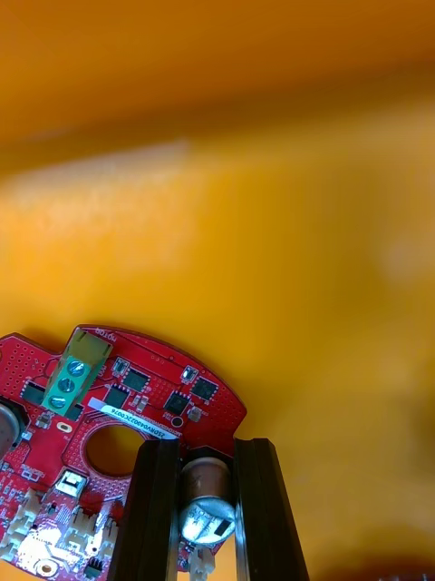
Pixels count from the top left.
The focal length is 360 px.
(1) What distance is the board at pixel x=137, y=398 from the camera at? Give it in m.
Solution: The board at pixel x=137, y=398 is at a depth of 0.10m.
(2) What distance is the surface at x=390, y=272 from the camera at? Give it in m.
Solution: The surface at x=390, y=272 is at a depth of 0.09m.
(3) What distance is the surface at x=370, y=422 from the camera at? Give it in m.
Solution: The surface at x=370, y=422 is at a depth of 0.11m.
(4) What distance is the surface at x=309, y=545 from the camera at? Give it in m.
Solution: The surface at x=309, y=545 is at a depth of 0.13m.
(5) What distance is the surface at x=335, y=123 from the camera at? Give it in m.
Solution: The surface at x=335, y=123 is at a depth of 0.08m.
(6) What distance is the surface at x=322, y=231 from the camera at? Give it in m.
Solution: The surface at x=322, y=231 is at a depth of 0.09m.
